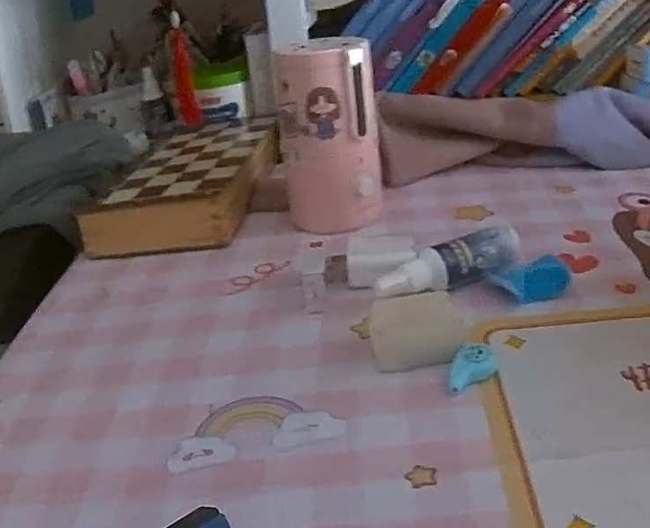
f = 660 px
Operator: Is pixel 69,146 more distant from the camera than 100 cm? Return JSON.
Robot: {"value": false}
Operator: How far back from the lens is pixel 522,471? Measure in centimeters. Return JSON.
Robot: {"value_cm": 31}
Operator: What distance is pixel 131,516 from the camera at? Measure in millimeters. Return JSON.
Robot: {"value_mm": 319}
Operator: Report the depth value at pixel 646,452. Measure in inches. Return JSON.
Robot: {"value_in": 12}
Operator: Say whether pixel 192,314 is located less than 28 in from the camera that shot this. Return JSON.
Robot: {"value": true}
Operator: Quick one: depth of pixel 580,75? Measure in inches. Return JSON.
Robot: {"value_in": 31}
